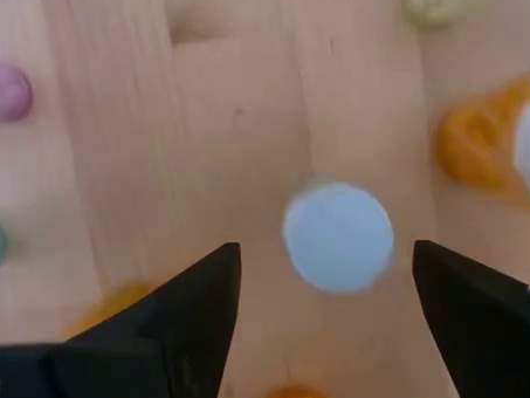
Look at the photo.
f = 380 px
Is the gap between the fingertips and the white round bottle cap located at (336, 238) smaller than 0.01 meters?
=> No.
